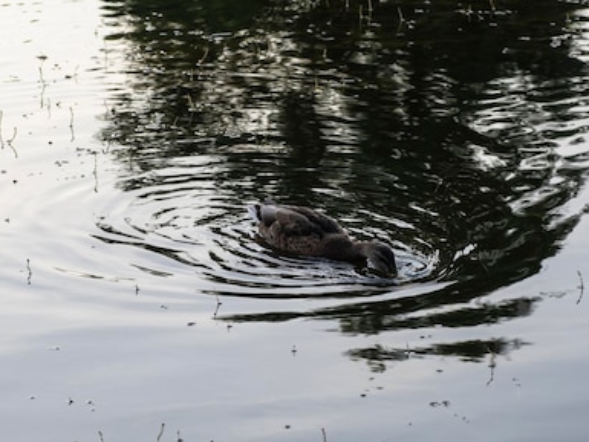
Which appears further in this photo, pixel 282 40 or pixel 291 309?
pixel 282 40

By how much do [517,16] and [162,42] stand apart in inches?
225

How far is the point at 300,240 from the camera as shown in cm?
1297

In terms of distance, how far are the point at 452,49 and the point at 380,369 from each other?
11136 millimetres

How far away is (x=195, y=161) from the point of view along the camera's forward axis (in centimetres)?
1597

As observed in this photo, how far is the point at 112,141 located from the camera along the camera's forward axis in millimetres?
16957

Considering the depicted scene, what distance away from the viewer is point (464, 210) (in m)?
14.3

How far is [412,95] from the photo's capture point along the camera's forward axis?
61.9ft

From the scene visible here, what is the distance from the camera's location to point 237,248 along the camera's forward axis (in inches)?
528

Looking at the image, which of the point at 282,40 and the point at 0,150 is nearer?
the point at 0,150

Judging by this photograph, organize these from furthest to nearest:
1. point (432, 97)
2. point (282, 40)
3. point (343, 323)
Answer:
point (282, 40)
point (432, 97)
point (343, 323)

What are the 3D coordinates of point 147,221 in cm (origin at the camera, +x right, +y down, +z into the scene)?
(-145, 0, 1418)

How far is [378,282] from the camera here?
12.5m

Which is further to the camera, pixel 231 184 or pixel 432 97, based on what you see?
pixel 432 97

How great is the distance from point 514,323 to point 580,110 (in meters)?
6.85

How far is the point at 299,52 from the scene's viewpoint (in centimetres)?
2142

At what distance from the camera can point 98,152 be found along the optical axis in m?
16.6

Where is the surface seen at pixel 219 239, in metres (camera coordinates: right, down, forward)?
(-0.71, 0.17, 13.66)

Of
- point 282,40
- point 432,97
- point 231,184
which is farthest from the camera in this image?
point 282,40

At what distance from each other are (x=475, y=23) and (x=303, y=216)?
1053 centimetres

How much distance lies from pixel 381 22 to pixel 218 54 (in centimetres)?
313

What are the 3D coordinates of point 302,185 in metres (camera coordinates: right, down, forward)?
(0.08, -0.37, 15.20)

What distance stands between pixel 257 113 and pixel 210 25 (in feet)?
19.3
